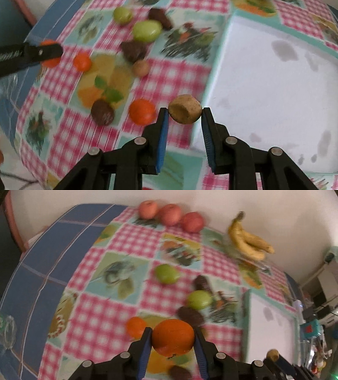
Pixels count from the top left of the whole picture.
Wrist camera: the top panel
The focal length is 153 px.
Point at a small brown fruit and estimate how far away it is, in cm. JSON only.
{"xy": [184, 108], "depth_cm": 11.1}
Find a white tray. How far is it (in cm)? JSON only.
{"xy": [278, 86], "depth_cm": 20.2}
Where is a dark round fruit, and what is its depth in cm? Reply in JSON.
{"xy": [103, 112], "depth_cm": 17.8}
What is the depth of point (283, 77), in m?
0.21
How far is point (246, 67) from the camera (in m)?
0.22
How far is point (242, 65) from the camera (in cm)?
22.4
